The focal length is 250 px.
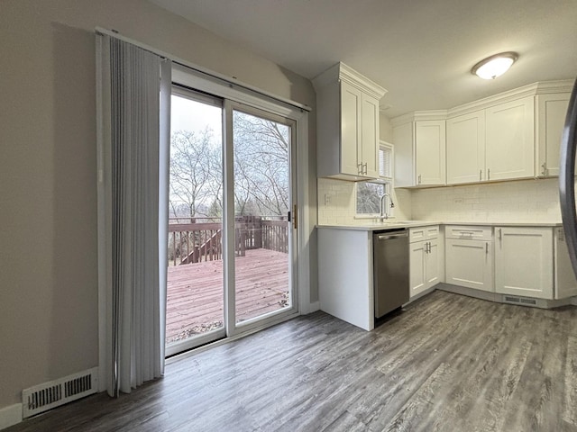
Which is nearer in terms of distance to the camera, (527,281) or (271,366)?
(271,366)

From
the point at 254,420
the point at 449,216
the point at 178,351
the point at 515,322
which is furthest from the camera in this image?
the point at 449,216

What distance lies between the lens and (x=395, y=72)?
2.59 m

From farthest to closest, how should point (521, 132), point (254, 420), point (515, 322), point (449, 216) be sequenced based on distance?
point (449, 216) > point (521, 132) > point (515, 322) > point (254, 420)

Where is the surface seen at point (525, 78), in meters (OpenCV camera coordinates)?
(2.61, -1.52, 2.75)

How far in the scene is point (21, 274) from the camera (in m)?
1.33

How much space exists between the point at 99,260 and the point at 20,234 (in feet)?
1.24

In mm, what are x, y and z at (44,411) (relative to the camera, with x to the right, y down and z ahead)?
(-1344, 1080, 1372)

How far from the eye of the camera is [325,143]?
270 centimetres

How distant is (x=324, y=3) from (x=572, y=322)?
3.60 meters

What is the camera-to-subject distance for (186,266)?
201 centimetres

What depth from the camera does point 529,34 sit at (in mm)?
2035

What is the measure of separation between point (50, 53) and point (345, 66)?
227 centimetres

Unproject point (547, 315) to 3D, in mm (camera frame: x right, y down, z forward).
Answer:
(2693, 1035, 2588)

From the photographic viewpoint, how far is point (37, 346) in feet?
4.47

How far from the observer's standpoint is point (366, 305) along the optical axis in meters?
2.31

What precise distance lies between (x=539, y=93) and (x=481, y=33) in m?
1.56

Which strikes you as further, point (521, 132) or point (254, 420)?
point (521, 132)

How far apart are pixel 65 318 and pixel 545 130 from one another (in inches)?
188

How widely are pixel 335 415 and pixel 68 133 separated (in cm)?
219

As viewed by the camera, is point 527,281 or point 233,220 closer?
point 233,220

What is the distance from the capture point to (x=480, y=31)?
200 cm

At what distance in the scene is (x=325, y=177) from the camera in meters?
2.84
